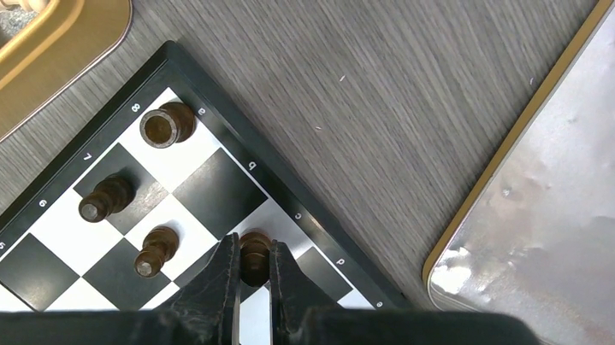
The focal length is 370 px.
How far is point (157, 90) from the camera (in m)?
0.15
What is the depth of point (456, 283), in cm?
20.1
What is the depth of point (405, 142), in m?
0.18
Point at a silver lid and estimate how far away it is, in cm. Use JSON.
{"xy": [549, 214], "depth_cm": 18.9}
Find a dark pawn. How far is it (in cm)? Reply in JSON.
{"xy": [104, 198], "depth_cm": 14.8}
